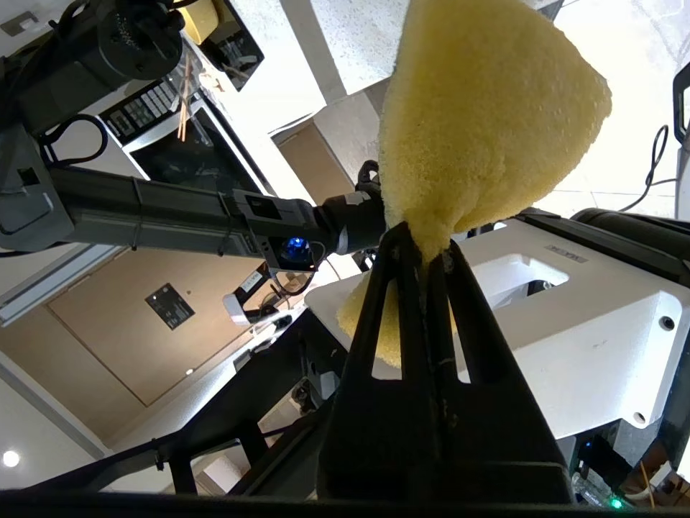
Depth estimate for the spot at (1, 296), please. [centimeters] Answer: 187 cm
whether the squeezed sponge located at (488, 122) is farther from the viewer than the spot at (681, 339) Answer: nope
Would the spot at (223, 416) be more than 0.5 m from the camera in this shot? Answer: nope
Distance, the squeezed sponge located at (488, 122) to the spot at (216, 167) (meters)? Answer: 1.45 m
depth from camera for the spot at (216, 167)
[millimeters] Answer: 1471 mm
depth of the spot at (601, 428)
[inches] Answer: 17 in
